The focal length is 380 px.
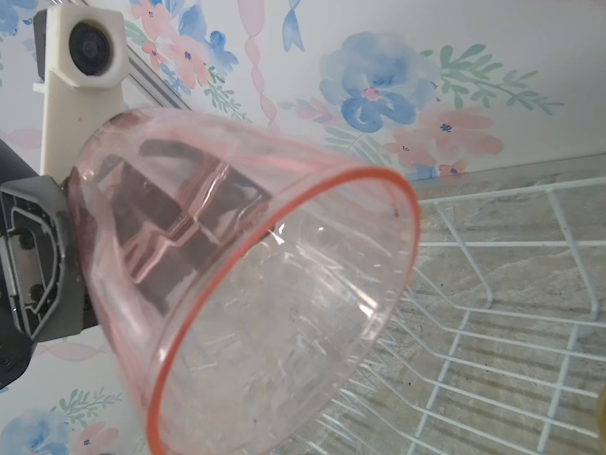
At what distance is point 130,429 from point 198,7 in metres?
0.746

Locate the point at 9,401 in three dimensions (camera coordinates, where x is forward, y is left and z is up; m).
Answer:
(0.573, 0.534, -0.300)

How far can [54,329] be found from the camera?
13.8 cm

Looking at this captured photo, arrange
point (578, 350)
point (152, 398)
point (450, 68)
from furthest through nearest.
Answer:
point (450, 68)
point (578, 350)
point (152, 398)

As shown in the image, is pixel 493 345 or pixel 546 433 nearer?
pixel 546 433

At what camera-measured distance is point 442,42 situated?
459 millimetres

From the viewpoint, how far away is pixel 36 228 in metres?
0.131

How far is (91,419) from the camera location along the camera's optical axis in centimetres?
66.4

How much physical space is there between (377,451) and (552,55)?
1.248ft

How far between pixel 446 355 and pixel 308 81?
0.383 metres

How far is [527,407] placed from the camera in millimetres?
346

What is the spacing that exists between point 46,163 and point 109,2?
618 millimetres

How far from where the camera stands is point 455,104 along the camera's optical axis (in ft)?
1.677

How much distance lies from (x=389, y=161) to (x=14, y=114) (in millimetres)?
646

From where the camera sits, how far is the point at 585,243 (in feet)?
1.322

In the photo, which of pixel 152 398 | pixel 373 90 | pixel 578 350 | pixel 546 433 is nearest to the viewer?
pixel 152 398

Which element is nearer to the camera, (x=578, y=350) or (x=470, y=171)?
(x=578, y=350)

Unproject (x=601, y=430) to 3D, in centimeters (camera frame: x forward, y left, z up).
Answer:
(21.6, -13.6, -9.1)

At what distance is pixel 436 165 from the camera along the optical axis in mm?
598

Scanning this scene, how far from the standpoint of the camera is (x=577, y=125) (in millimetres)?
469

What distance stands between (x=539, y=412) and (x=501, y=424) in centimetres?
2.7

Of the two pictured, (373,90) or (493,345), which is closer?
(493,345)

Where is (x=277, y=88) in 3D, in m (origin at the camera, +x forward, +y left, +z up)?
(0.625, 0.048, 0.204)
